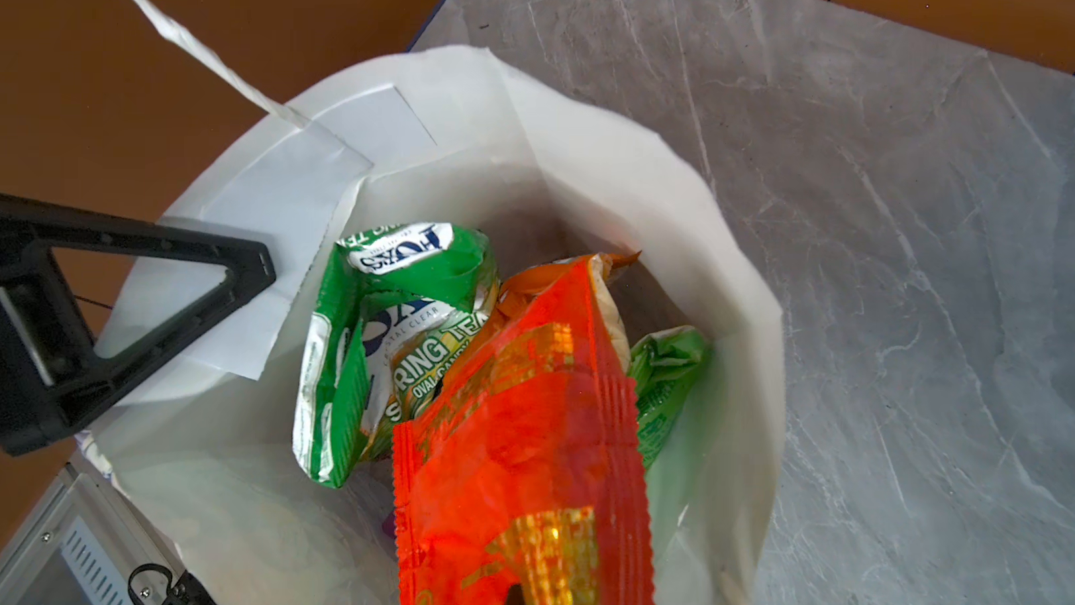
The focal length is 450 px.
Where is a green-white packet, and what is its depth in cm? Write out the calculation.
Pixel: (409, 287)
Endpoints: (362, 459), (426, 223)
Apparent span = √((426 − 362)² + (459 − 223)²) = 245 px
Physical span ≈ 8.7 cm
Depth = focal length × physical span / apparent span = 450 × 8.7 / 245 = 16.0 cm
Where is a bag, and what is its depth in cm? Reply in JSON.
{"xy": [435, 136], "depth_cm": 16.9}
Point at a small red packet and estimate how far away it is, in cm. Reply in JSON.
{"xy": [518, 470], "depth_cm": 9.1}
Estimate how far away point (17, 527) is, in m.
0.490
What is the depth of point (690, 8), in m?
0.458
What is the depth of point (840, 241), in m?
0.371
